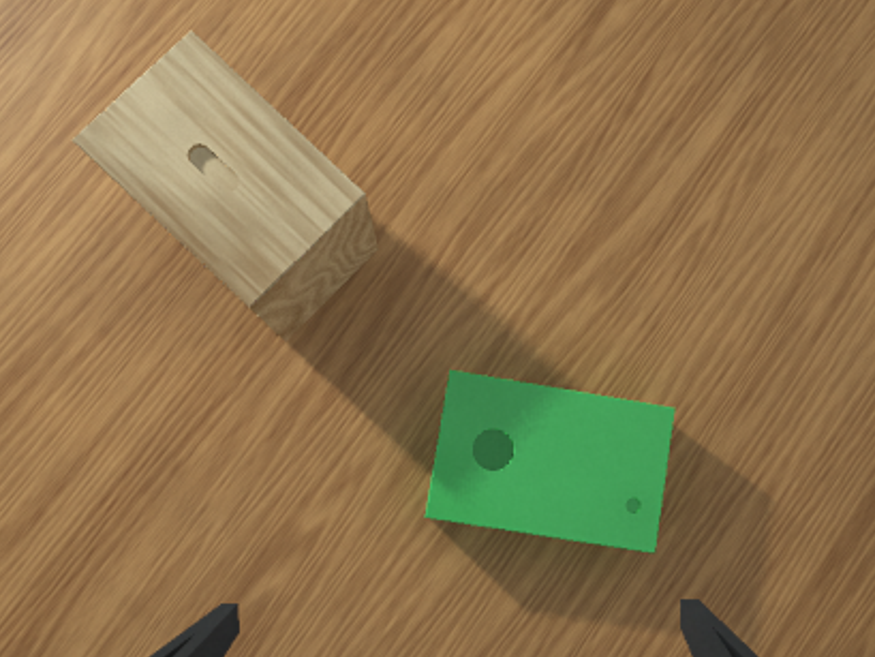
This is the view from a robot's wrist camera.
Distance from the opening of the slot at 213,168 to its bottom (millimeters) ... 3
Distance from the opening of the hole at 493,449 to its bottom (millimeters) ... 5
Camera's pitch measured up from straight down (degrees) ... 10
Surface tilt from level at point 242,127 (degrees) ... 0
